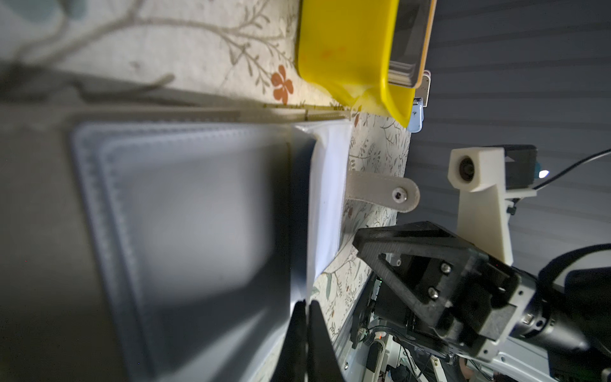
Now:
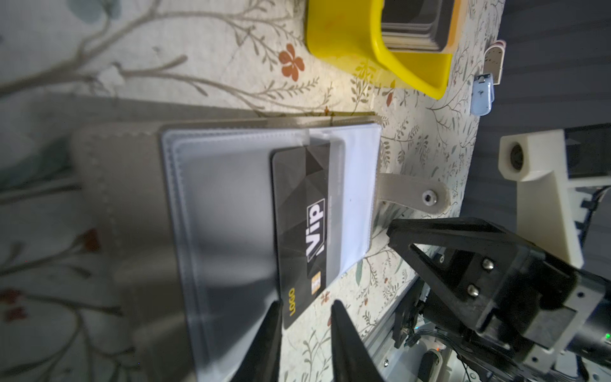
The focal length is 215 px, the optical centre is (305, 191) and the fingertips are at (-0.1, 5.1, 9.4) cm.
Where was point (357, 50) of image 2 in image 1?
[359, 84]
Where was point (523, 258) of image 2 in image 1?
[473, 261]
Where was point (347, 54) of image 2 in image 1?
[344, 85]
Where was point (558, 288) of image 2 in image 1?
[500, 286]
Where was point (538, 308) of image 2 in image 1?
[490, 307]
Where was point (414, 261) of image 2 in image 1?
[381, 269]
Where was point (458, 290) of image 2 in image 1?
[419, 293]
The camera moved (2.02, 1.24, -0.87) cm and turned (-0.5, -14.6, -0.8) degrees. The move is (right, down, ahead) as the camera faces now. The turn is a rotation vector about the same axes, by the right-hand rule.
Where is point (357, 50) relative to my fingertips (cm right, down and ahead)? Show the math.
In image 1: (359, 84)
Lens distortion: small
Without the rotation = (359, 84) rotated by (0.5, 14.6, 0.8) degrees = (425, 71)
Shift in x = 425 − 357 = 68 px
Pixels from centre = 425 − 305 = 120 px
Depth = (focal length × move right − pixels from centre × move ahead) / shift = (215 × 2.02 − 120 × (-0.87)) / 68 = (434.3 − (-104.4)) / 68 = 538.7 / 68 = 7.9 cm
Right of the camera ≈ 1.9 cm
Down from the camera ≈ -4.9 cm
From the fingertips = (right, down, depth) − fingertips = (1.9, -4.9, 7.9) − (-0.1, 5.1, 9.4) = (2.0, -10.0, -1.5) cm
Between the fingers? no
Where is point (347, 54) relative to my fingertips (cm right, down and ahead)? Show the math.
In image 1: (344, 85)
Lens distortion: small
Without the rotation = (344, 85) rotated by (0.5, 14.6, 0.8) degrees = (407, 74)
Shift in x = 407 − 347 = 60 px
Pixels from centre = 407 − 305 = 102 px
Depth = (focal length × move right − pixels from centre × move ahead) / shift = (215 × 2.02 − 102 × (-0.87)) / 60 = (434.3 − (-88.74)) / 60 = 523.04 / 60 = 8.7 cm
Right of the camera ≈ 1.7 cm
Down from the camera ≈ -5.2 cm
From the fingertips = (right, down, depth) − fingertips = (1.7, -5.2, 8.7) − (-0.1, 5.1, 9.4) = (1.8, -10.3, -0.7) cm
Between the fingers? no
